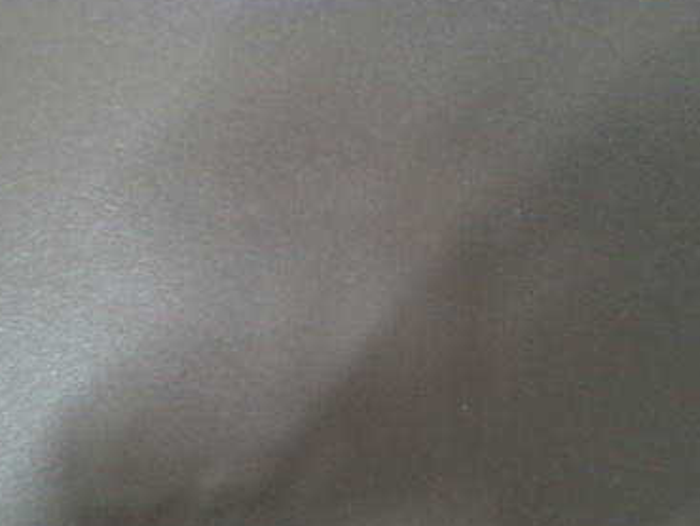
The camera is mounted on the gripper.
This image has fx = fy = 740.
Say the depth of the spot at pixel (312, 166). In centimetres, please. Approximately 15 cm.
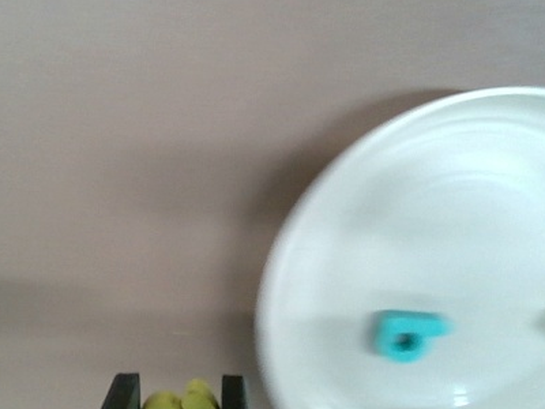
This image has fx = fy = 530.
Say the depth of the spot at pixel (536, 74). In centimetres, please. Approximately 25 cm.
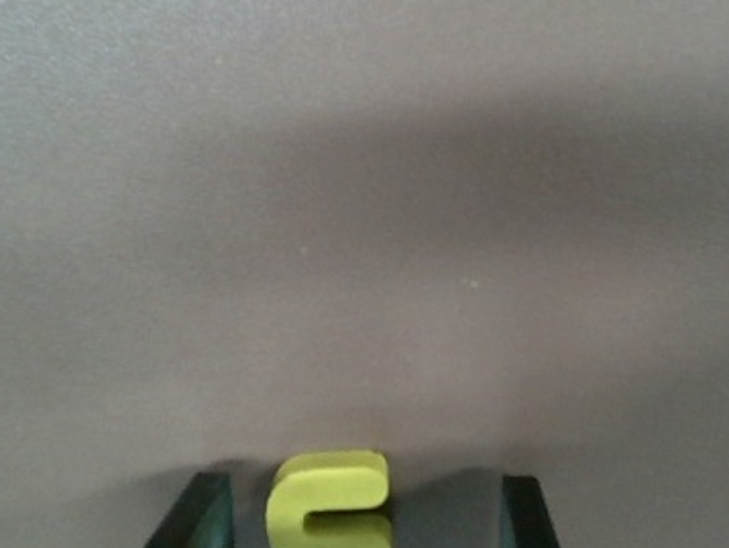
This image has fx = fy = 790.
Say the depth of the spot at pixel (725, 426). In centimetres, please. Approximately 16 cm.
